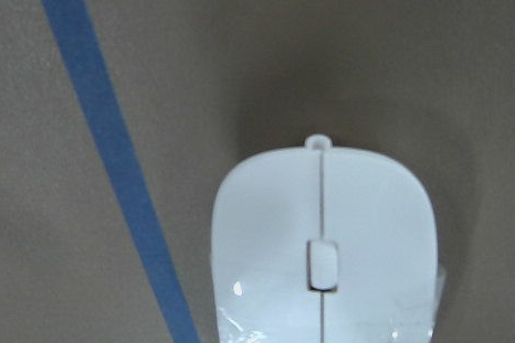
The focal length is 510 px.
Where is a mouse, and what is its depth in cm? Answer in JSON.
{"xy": [325, 233], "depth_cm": 12.9}
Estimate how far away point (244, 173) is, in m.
0.128
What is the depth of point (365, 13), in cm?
11.8
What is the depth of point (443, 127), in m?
0.134
